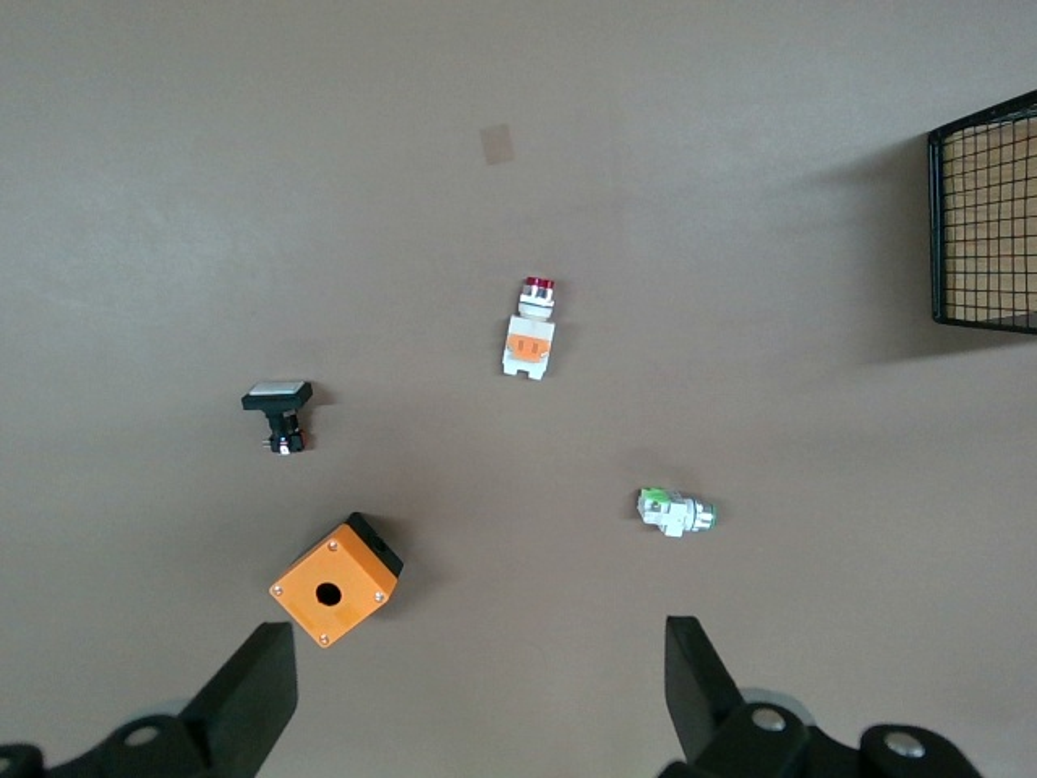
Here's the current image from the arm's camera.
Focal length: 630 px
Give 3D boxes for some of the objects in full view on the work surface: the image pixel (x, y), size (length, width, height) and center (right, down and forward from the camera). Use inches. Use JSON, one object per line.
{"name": "white and orange switch", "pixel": [530, 333], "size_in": [3.2, 1.5, 1.0], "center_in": [0.4, -2.0, 20.8]}
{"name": "white and green connector", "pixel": [674, 512], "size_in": [2.8, 1.2, 1.4], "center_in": [5.4, 4.2, 21.6]}
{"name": "black plastic part", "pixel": [357, 522], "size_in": [2.6, 0.5, 0.9], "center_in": [-5.1, 5.5, 22.5]}

